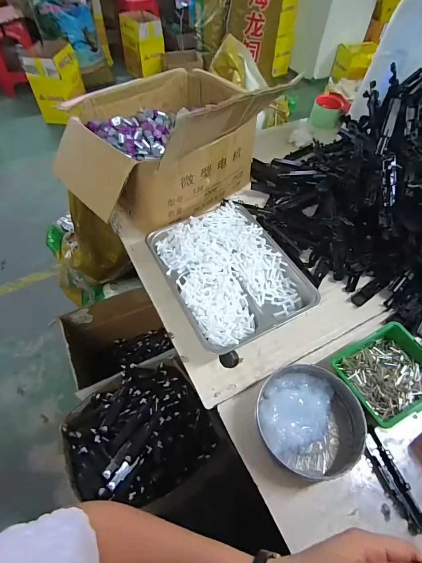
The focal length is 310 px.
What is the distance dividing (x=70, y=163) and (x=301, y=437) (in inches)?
23.82

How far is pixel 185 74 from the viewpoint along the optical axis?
717 mm

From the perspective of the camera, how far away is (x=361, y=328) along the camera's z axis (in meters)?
0.536

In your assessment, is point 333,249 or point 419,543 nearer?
point 419,543

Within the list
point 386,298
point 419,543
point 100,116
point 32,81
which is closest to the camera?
point 419,543

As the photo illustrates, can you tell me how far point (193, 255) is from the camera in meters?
0.554

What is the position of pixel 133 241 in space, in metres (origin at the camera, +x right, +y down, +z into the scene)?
(-0.161, -0.084, 0.648)

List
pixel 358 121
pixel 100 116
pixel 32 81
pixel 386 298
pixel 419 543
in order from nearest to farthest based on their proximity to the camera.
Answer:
pixel 419 543, pixel 386 298, pixel 100 116, pixel 358 121, pixel 32 81

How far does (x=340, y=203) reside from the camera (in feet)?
2.131

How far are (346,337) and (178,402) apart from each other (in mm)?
427

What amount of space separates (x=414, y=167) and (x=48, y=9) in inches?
104.80

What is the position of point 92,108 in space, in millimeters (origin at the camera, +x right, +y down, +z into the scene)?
(-243, -354, 636)

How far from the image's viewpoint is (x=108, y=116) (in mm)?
669

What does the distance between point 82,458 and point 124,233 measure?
0.506 metres

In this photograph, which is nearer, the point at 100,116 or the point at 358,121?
the point at 100,116

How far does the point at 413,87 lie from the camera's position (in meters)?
0.647

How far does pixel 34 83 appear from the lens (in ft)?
6.574

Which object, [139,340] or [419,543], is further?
[139,340]

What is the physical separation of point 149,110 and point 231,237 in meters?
0.385

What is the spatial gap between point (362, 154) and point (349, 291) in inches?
11.65

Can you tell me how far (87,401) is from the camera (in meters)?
0.766

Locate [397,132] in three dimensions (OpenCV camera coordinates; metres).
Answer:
(0.384, -0.307, 0.639)

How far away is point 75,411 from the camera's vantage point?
29.69 inches
